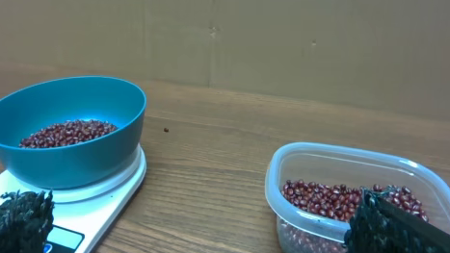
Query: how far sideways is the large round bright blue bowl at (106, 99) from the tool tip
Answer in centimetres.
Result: Approximately 13.3cm left.
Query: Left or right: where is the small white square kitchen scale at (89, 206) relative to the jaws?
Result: For the small white square kitchen scale, it's left.
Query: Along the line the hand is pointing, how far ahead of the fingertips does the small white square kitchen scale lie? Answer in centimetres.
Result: 16.4cm ahead.
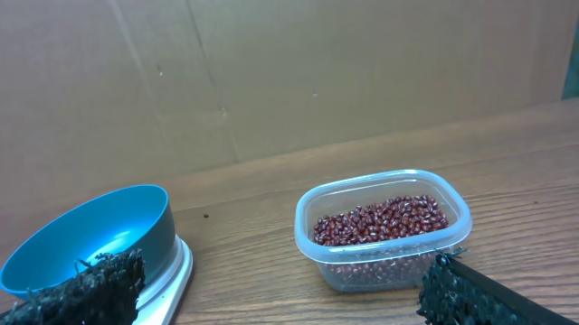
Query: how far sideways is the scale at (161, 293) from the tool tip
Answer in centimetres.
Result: Approximately 13.6cm left.
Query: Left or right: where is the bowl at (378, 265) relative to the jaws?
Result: For the bowl at (378, 265), it's right.
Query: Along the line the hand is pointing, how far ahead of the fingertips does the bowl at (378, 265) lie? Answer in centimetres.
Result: 12.2cm ahead.
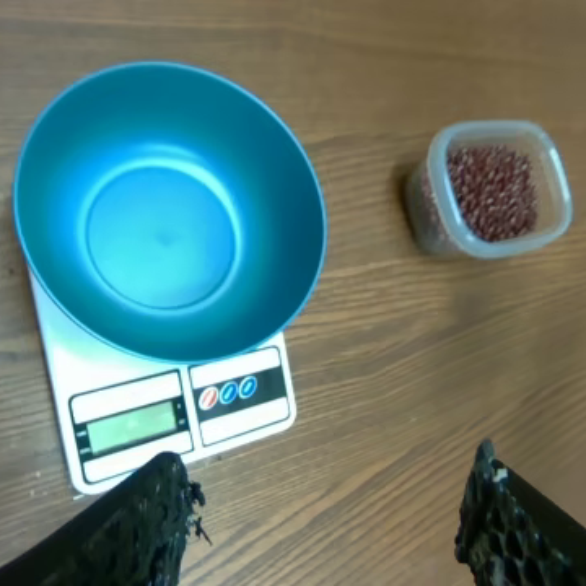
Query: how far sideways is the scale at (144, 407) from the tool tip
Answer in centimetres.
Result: Approximately 12.0cm left.
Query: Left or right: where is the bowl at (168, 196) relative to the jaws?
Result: For the bowl at (168, 196), it's left.
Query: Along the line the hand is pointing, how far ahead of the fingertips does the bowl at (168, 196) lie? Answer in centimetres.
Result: 26.2cm ahead.
